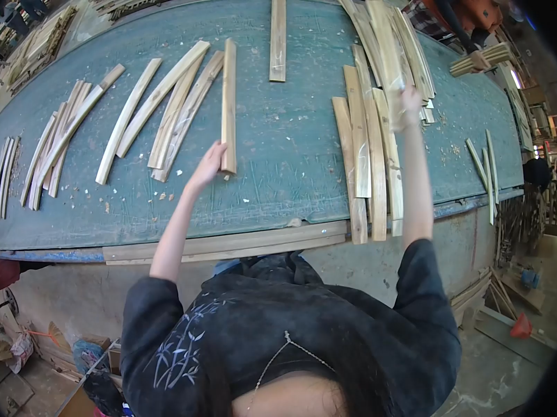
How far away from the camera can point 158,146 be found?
47.2cm

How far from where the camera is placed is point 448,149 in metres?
0.64

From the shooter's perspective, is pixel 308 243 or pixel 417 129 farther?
pixel 308 243

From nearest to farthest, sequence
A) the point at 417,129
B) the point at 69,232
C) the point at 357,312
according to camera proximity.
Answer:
the point at 357,312 → the point at 417,129 → the point at 69,232

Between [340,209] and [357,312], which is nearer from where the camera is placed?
[357,312]

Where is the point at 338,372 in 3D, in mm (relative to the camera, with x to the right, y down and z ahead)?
(52, 132, 131)

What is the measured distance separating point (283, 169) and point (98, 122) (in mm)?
604

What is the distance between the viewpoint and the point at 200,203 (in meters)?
0.51

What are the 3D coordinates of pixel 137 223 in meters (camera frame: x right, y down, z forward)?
(-0.365, 0.038, 0.468)

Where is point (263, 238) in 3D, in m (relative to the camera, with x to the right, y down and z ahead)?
(-0.037, 0.076, 0.536)

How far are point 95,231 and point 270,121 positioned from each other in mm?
589

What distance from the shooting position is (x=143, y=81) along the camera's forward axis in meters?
0.45

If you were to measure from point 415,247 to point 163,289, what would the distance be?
390 mm

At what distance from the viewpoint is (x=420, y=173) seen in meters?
0.31

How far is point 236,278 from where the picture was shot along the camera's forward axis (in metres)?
0.33

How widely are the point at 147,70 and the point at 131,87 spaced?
74mm

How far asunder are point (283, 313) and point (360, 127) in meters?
0.52

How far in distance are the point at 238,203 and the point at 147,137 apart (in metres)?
0.32

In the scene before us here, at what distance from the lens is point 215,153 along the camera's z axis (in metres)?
0.40

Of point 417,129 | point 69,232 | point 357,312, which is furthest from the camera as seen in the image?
point 69,232

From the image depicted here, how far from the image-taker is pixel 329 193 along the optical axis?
55.3 centimetres

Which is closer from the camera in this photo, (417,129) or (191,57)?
(417,129)

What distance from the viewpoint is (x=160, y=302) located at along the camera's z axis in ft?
0.79
